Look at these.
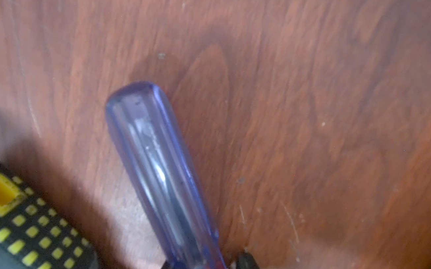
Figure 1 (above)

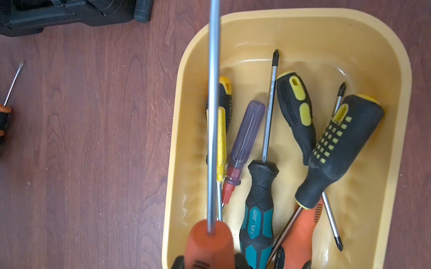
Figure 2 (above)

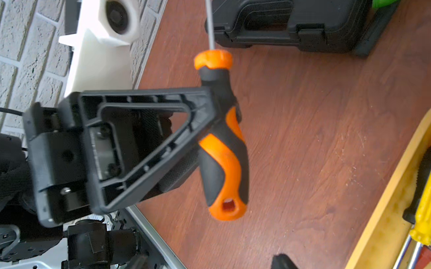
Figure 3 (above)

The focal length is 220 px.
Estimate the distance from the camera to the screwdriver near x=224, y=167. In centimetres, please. 11.3
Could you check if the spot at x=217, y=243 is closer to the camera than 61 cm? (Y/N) Y.
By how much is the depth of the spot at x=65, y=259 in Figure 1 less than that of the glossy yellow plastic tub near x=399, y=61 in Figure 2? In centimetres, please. 7.1
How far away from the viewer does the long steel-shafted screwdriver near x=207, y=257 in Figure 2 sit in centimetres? 6.8
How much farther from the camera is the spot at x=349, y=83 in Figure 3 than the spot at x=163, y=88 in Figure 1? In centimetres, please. 21.1
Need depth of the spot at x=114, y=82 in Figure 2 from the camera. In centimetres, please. 28.8
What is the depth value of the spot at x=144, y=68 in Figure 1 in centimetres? 7.5
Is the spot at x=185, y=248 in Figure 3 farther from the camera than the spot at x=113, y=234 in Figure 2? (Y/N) Y.
